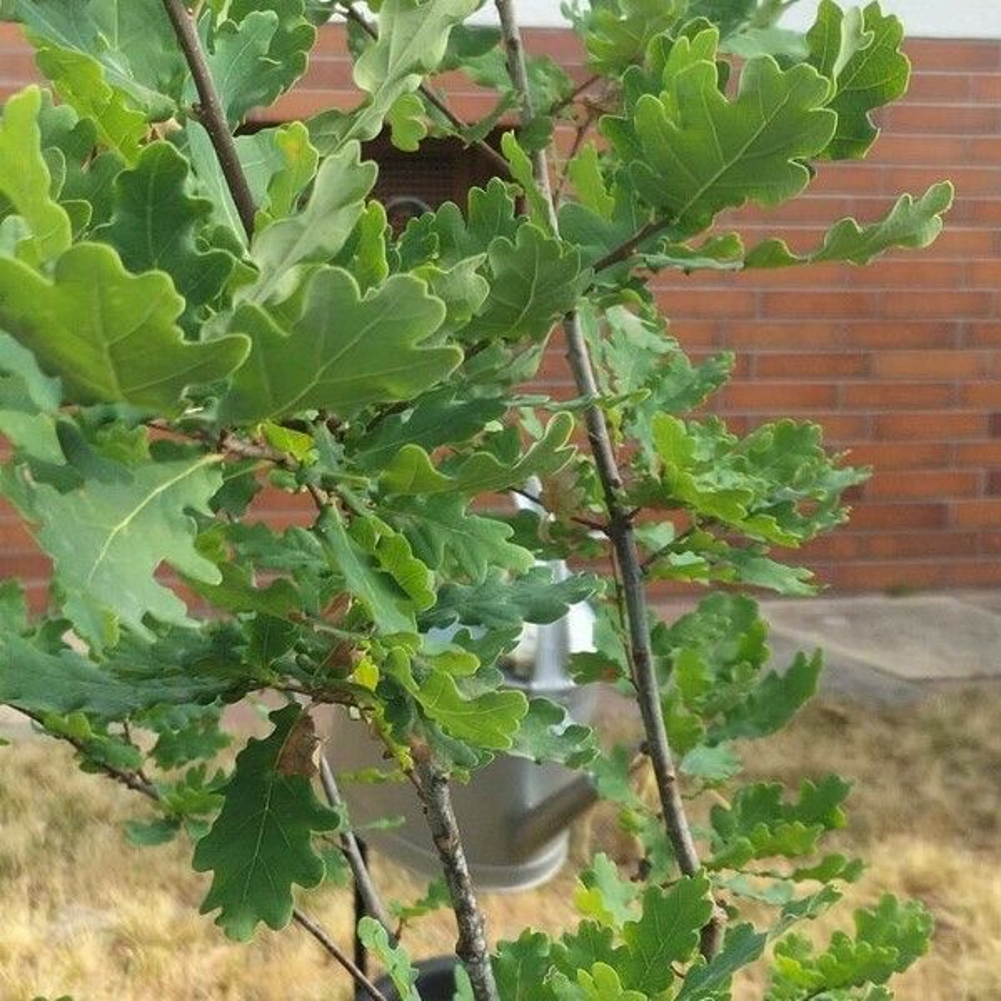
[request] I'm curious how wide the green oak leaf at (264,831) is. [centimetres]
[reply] 5.3 cm
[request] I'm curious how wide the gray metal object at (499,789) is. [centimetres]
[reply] 24.1 cm
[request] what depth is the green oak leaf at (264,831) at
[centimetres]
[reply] 110.8 cm
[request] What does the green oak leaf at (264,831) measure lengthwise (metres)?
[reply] 0.114 m
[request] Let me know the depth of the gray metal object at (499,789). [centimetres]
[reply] 211.8 cm
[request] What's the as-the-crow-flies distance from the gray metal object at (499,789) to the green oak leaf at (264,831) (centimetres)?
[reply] 102.2 cm
